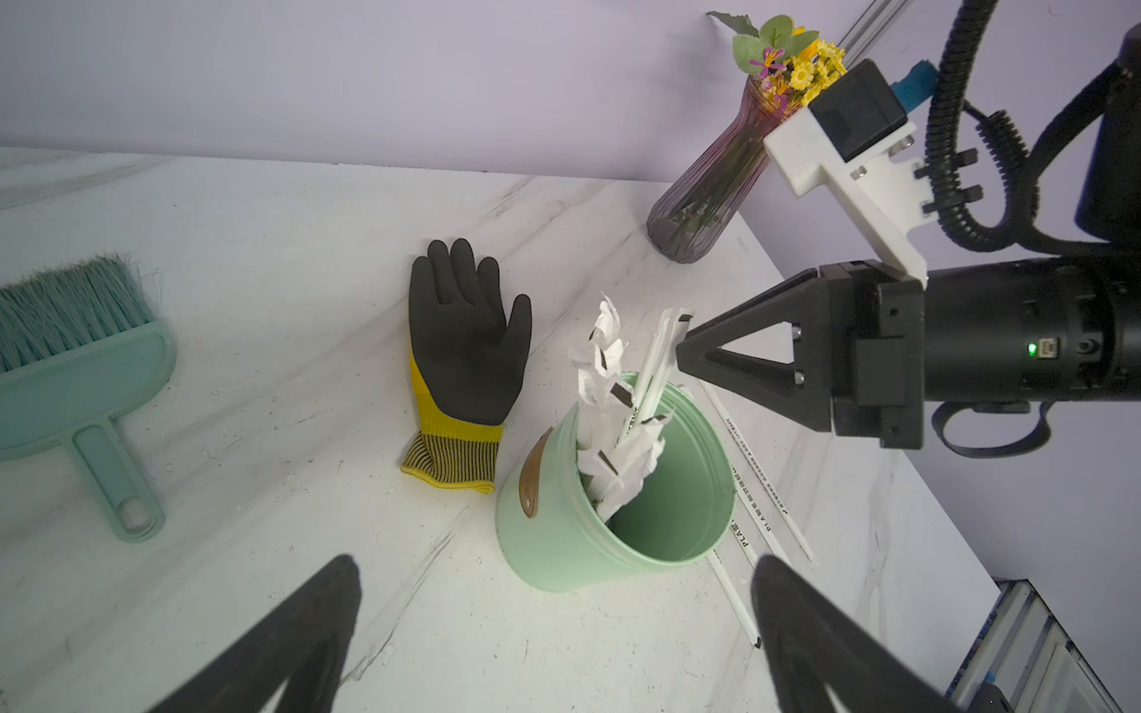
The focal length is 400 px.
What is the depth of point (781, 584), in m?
0.086
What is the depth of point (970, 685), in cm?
43.5
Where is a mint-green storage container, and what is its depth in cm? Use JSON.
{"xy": [560, 548], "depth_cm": 23.5}
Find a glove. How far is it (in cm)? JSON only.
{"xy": [469, 350], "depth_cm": 37.2}
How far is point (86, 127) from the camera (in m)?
0.345
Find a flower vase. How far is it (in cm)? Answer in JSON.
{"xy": [691, 214], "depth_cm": 54.7}
